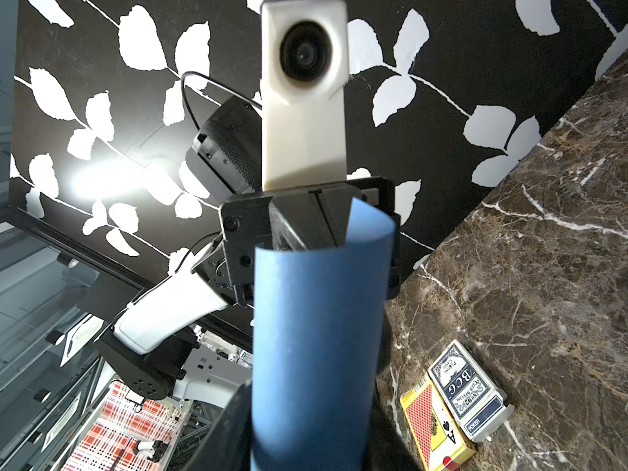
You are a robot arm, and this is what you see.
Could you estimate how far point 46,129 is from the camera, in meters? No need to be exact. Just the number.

0.57

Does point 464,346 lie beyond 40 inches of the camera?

no

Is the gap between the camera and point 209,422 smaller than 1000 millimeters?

no

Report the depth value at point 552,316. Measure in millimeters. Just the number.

331

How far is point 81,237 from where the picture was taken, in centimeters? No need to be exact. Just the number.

68

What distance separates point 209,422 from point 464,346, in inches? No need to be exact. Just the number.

100

